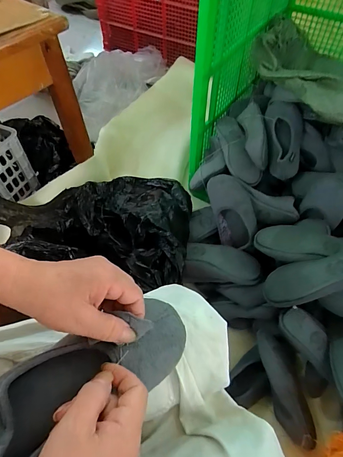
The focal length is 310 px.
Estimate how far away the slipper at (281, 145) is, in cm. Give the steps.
Opposite edges: (280, 100), (287, 179)
True size across the line of sight ~ 21.1 cm
Size in pixels = sqrt((287 - 280)**2 + (179 - 100)**2) = 79 px
Distance = focal length * true size / size in pixels = 310 * 21.1 / 79 = 82.8 cm
